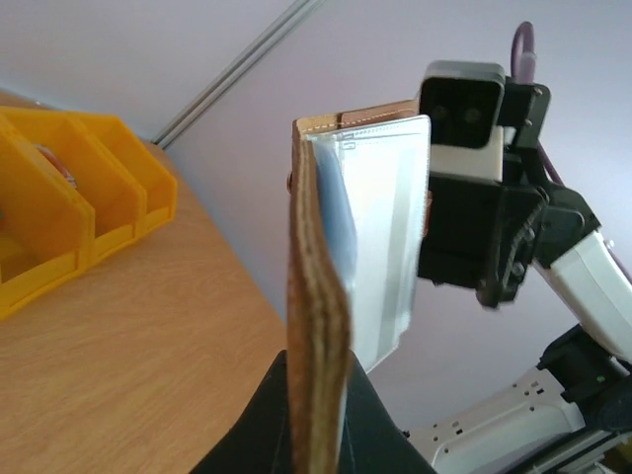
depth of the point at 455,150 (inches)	8.5
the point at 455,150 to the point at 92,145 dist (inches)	17.9
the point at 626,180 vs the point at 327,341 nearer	point at 327,341
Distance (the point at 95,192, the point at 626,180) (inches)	33.2
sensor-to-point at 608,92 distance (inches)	26.4
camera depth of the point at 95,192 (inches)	19.8
